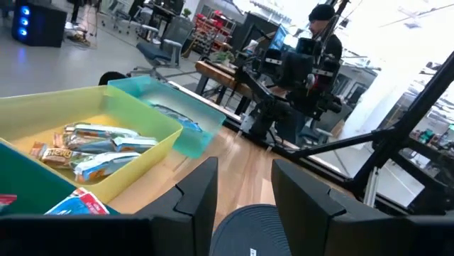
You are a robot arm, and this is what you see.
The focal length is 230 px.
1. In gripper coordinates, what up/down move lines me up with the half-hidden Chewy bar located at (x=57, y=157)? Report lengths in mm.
Move 86 millimetres down.
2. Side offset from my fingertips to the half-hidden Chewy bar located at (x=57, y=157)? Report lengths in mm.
It comes to 244 millimetres to the left.
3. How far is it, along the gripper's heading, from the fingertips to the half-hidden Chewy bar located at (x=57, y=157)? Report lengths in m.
Roughly 0.182 metres ahead of the tips.
